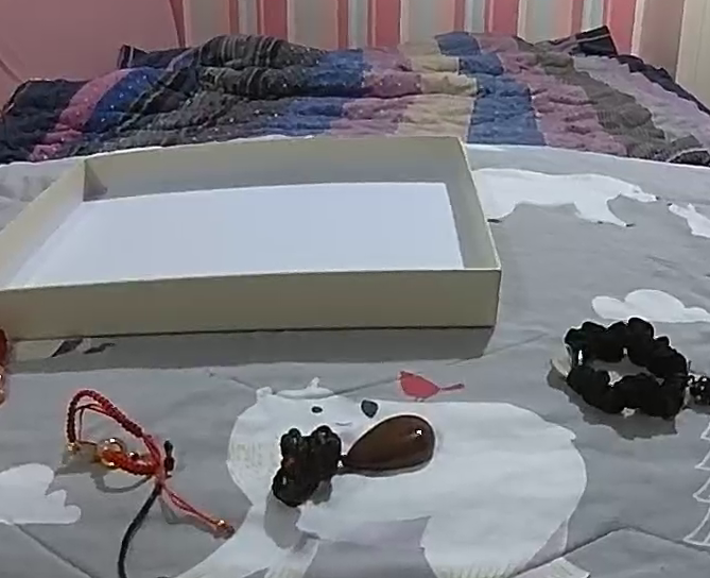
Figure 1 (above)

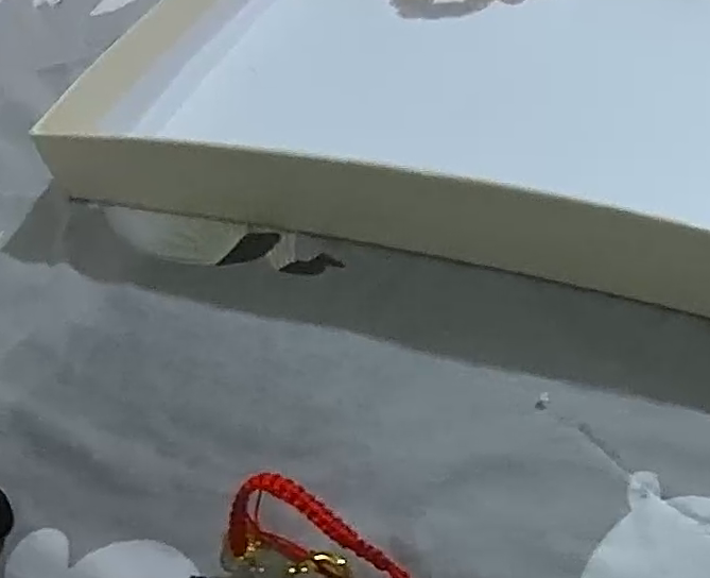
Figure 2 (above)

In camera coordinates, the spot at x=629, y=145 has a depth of 20.6 cm.
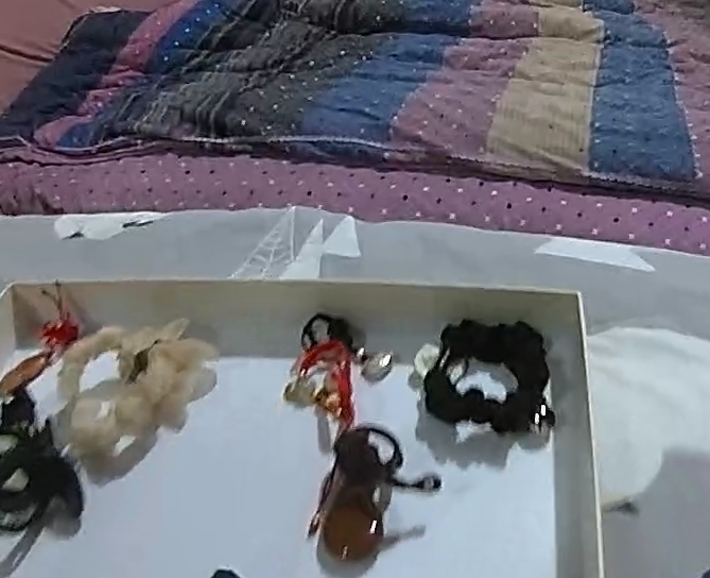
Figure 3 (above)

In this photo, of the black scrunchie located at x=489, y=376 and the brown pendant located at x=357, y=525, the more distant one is the black scrunchie.
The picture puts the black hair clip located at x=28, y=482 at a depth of 25.2 cm.
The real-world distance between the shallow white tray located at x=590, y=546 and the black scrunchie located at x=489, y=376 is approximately 11.1 cm.
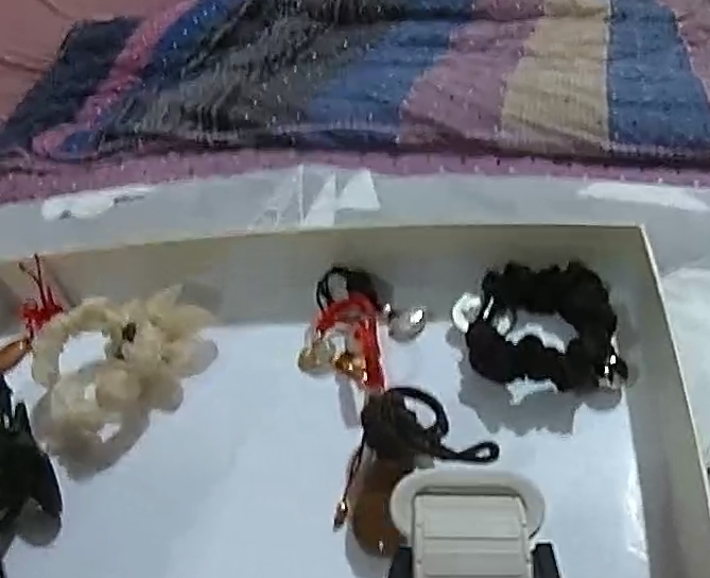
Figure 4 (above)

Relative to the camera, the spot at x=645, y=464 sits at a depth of 19.2 cm.
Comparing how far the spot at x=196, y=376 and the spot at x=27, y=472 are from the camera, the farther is the spot at x=196, y=376.
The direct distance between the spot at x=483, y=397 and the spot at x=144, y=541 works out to 13.2 cm.
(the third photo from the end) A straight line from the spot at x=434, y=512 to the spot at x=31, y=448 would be 11.8 cm long.
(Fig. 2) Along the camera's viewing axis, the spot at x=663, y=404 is 14.6 cm out.
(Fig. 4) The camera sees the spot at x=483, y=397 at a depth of 23.0 cm.
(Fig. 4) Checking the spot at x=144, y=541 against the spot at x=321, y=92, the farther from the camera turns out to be the spot at x=321, y=92.
